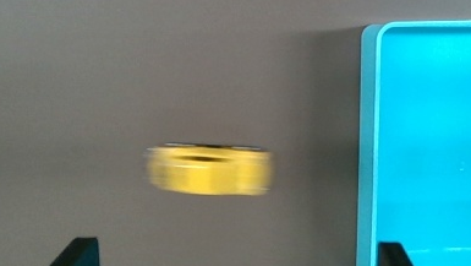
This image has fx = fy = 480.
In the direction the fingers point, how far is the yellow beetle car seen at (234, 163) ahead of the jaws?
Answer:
29.6 cm
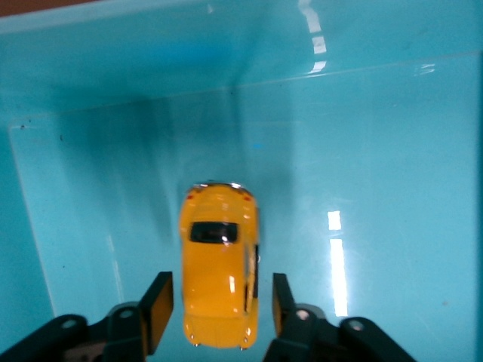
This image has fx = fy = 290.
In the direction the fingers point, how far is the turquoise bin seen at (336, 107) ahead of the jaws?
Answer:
2.1 cm
